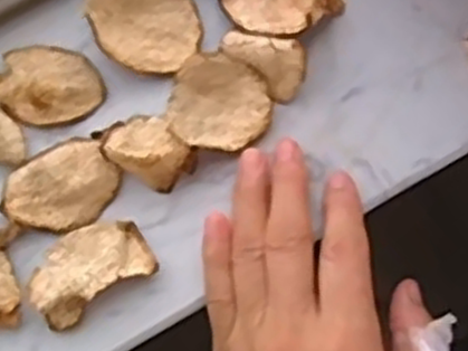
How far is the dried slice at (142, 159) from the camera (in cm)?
36.5
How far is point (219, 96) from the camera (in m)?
0.364
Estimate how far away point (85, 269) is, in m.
0.351
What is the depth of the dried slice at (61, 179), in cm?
36.5
